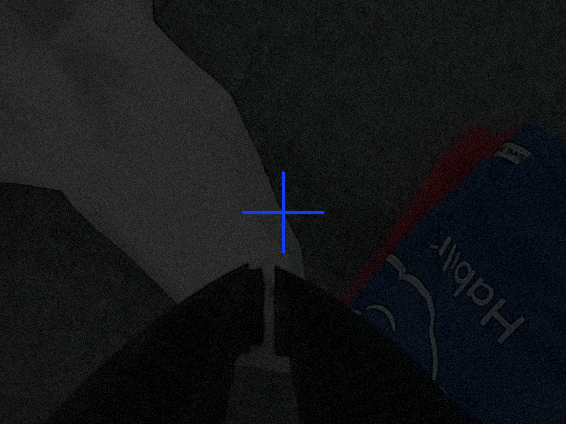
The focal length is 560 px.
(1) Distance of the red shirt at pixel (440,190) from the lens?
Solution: It's 327 mm away.
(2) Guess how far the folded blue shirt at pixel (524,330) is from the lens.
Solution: The depth is 315 mm.
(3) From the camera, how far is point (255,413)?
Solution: Somewhere near 322 mm.
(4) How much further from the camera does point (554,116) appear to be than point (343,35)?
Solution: Estimated 50 mm.
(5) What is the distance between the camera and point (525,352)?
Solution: Depth: 314 mm.
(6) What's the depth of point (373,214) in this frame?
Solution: 335 mm, roughly.
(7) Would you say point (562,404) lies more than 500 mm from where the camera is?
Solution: no
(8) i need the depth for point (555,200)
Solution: 304 mm or so.
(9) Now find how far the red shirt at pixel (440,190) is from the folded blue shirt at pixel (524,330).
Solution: Straight line: 91 mm.
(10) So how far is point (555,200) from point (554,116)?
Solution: Approximately 96 mm.
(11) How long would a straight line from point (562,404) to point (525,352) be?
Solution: ~35 mm
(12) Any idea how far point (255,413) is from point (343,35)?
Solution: Looks like 222 mm.
